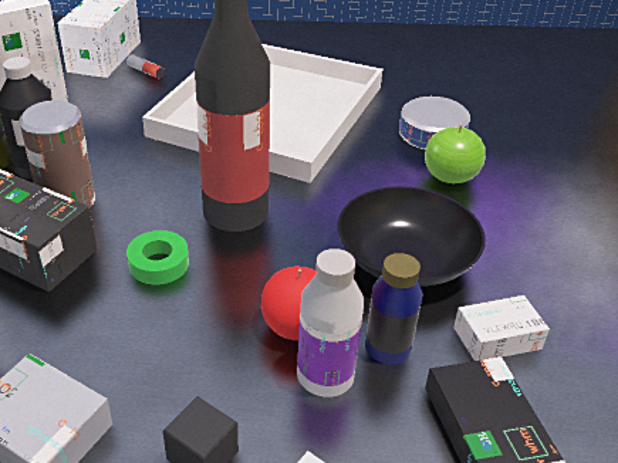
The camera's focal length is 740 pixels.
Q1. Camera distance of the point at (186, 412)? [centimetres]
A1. 58.1 centimetres.

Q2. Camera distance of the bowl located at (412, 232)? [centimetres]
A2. 82.4 centimetres.

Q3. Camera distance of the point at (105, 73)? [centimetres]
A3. 106.8 centimetres.

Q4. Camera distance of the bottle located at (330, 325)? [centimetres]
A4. 59.5 centimetres.

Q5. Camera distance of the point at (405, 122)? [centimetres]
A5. 95.1 centimetres.

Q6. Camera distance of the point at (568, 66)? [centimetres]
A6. 114.0 centimetres.

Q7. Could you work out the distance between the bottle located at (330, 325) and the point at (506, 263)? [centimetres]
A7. 28.0 centimetres.

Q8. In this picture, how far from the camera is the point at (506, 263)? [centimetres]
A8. 79.9 centimetres.

